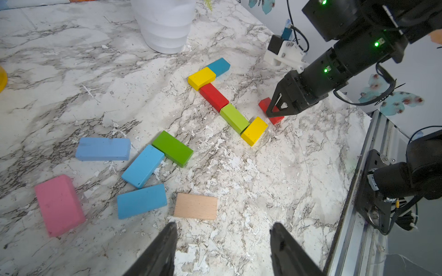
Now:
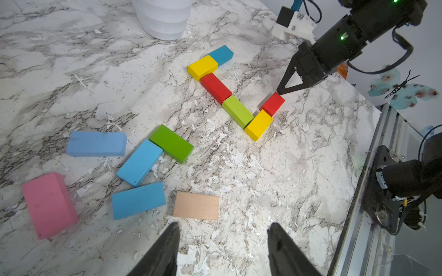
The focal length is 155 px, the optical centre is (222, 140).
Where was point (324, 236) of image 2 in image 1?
[319, 236]
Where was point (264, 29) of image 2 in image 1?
[258, 42]
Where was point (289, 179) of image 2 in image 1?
[284, 182]
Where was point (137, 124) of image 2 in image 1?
[140, 131]
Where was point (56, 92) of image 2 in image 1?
[66, 101]
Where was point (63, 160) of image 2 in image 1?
[72, 164]
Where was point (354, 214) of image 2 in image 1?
[348, 215]
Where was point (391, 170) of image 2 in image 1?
[381, 172]
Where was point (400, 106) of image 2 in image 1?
[389, 112]
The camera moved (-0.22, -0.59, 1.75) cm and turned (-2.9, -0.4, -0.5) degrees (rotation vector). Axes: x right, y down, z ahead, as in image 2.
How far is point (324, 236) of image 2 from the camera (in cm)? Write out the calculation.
Same point in image 1: (319, 236)
Lens distortion: small, but non-square pixels can throw off triangulation
Depth ≈ 26.3 cm
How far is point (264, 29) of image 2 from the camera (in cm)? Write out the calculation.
Same point in image 1: (258, 42)
Lens distortion: small, but non-square pixels can throw off triangulation
Depth ≈ 47.4 cm
